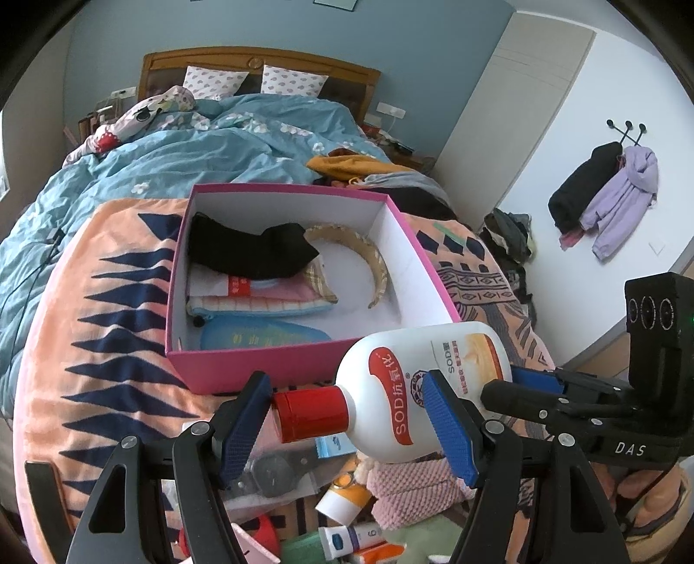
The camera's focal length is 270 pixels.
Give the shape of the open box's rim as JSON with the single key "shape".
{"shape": "rectangular"}
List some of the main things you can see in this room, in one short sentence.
There is a bed with pillows, an open box, a white bottle with a red cap, a patterned blanket and clothes hanging on the wall.
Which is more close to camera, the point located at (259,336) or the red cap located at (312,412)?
red cap
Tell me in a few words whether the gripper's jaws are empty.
No, they hold a bottle.
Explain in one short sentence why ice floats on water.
Ice floats because water expands as it freezes, making ice less dense than liquid water.
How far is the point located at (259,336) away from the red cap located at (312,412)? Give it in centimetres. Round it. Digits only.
19
